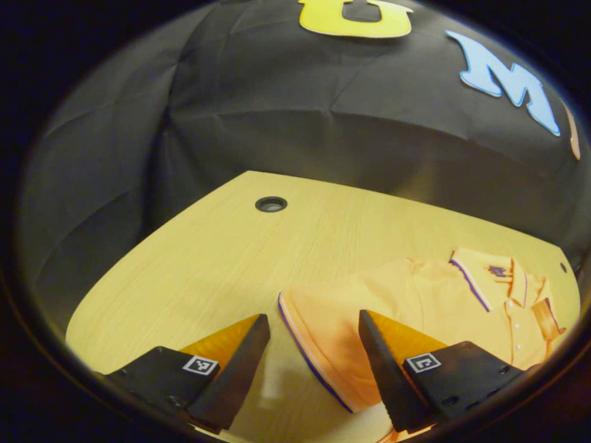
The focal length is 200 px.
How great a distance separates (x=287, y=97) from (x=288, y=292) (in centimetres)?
47.3

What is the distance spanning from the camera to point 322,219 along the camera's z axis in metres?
0.31

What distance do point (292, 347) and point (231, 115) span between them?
1.970ft

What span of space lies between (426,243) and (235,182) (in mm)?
406

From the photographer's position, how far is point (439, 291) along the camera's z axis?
17.0 cm

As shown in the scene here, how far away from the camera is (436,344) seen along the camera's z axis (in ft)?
0.22

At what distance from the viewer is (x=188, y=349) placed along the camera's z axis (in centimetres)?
7.6

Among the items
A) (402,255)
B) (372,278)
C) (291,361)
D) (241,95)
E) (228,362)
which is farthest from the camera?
(241,95)

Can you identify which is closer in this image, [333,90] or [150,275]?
[150,275]

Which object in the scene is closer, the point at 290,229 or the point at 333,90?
the point at 290,229

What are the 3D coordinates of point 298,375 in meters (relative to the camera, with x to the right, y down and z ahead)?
(-0.001, 0.139, 0.110)

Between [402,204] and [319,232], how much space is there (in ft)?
0.73

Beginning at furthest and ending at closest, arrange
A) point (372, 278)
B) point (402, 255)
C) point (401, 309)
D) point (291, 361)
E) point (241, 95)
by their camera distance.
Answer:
point (241, 95) > point (402, 255) > point (372, 278) > point (401, 309) > point (291, 361)

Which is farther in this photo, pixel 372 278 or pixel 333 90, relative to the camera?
pixel 333 90

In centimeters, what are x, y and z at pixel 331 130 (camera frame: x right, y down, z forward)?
(7.7, -23.7, 39.9)

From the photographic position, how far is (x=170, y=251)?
21.7cm

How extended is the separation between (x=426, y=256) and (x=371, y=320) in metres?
0.17

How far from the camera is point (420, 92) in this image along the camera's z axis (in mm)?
267

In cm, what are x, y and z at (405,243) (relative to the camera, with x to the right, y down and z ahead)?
(16.2, 3.7, 25.7)

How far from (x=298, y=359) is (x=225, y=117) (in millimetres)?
630

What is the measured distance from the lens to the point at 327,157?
439 mm

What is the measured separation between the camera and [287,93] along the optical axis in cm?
38.5

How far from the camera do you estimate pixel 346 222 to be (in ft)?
0.99
